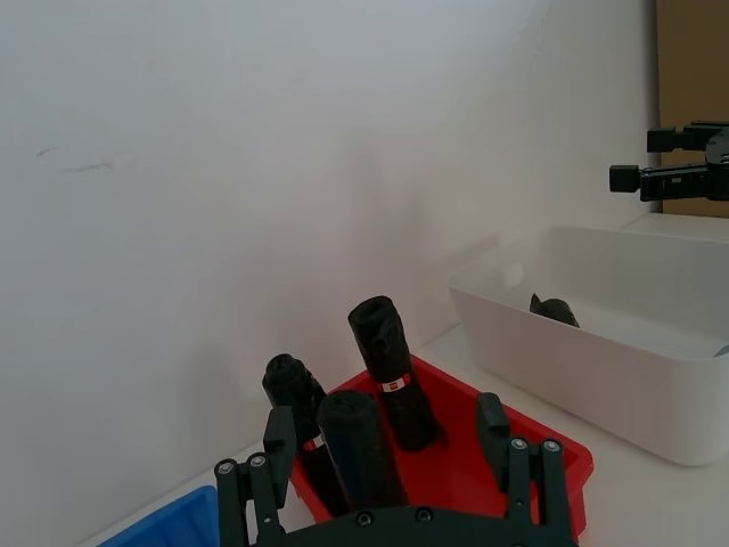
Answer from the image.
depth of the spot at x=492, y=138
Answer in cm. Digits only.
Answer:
63.2
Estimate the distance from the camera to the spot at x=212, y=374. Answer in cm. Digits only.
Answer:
50.3
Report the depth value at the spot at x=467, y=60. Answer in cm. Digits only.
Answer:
59.0
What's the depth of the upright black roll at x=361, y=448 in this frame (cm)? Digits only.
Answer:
27.8
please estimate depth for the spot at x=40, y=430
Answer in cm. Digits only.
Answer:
42.9
